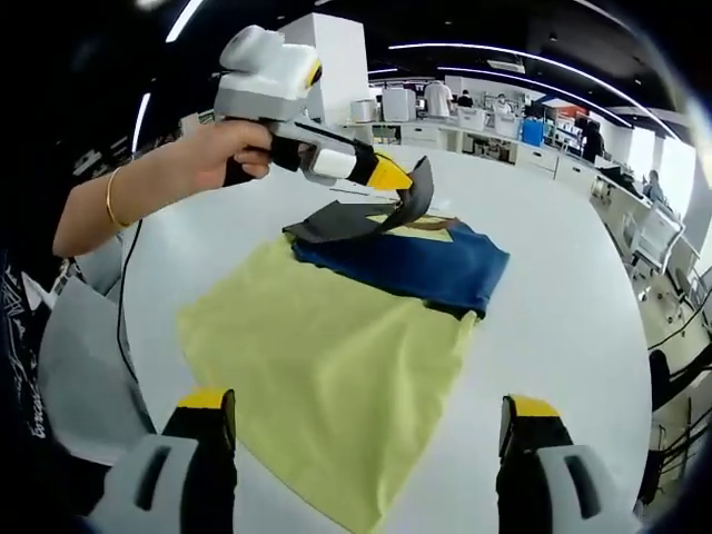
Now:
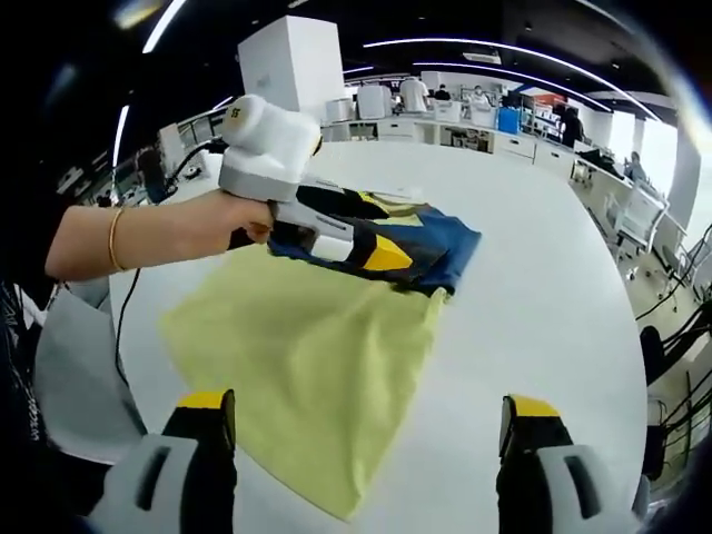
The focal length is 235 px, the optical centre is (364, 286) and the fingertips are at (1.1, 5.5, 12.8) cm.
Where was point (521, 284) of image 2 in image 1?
[546, 309]
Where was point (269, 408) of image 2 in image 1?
[292, 422]
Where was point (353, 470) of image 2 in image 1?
[376, 491]
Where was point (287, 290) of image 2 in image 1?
[312, 300]
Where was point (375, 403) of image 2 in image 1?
[402, 423]
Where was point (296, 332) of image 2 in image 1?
[321, 344]
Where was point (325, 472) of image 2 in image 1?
[347, 490]
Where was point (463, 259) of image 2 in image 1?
[492, 281]
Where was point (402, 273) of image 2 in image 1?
[430, 290]
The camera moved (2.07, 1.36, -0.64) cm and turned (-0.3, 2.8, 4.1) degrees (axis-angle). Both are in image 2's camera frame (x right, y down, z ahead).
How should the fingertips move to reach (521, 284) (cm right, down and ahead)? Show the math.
Same point in image 1: (546, 309)
Lens distortion: too large to triangulate
Depth ≈ 24.8 cm
Right of the camera ≈ 19.6 cm
Down from the camera ≈ -0.2 cm
From the fingertips = (right, down, depth) − fingertips = (19.6, -0.2, 24.8) − (1.1, 5.5, 12.8) = (18.5, -5.7, 12.0) cm
Would closing now pinch that exact spot? no
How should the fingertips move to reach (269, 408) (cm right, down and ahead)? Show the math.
Same point in image 1: (292, 422)
Lens distortion: too large to triangulate
Depth ≈ 17.3 cm
Right of the camera ≈ -8.3 cm
Down from the camera ≈ 10.7 cm
From the fingertips = (right, down, depth) − fingertips = (-8.3, 10.7, 17.3) − (1.1, 5.5, 12.8) = (-9.4, 5.2, 4.5) cm
Would closing now pinch that exact spot? no
